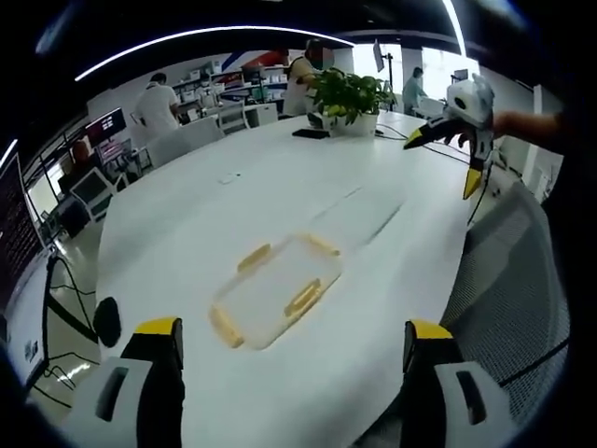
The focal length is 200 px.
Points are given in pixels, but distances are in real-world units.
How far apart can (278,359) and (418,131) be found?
1.312ft

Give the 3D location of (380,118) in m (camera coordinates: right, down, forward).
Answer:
(0.610, -0.816, 1.171)

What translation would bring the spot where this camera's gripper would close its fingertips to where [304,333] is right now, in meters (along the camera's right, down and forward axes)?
(0.013, 0.071, 0.086)

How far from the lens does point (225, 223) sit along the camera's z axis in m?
0.382

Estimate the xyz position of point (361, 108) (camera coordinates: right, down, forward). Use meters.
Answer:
(0.277, -0.516, 0.689)

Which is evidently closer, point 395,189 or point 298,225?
point 298,225

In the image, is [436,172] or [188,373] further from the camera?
[436,172]

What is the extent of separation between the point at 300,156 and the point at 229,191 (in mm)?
273

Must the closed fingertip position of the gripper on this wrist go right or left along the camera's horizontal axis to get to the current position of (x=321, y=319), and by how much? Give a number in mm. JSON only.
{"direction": "right", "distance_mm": 33}

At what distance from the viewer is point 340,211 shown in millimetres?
378

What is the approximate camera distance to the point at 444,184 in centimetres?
44.1

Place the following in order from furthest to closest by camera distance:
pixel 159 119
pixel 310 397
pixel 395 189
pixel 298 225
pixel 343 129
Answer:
pixel 159 119 > pixel 343 129 > pixel 395 189 > pixel 298 225 > pixel 310 397

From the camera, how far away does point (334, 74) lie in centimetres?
66.3

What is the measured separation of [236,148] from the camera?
0.781 m

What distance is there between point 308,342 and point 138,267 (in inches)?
14.21

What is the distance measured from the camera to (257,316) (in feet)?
0.760

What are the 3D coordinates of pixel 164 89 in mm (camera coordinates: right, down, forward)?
(-1605, -1728, 1530)

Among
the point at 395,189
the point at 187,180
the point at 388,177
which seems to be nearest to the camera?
the point at 395,189

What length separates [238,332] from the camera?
0.705 feet

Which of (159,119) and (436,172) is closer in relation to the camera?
(436,172)

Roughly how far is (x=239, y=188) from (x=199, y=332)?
37.0 cm

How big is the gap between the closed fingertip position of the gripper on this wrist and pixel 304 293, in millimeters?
97

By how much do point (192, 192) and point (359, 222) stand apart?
458mm

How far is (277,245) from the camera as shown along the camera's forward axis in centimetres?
32.4

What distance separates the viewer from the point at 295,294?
0.252 m

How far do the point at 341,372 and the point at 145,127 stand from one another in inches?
109.25

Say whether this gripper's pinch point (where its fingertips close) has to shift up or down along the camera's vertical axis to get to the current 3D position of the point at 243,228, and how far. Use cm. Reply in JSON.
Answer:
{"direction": "up", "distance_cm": 5.5}
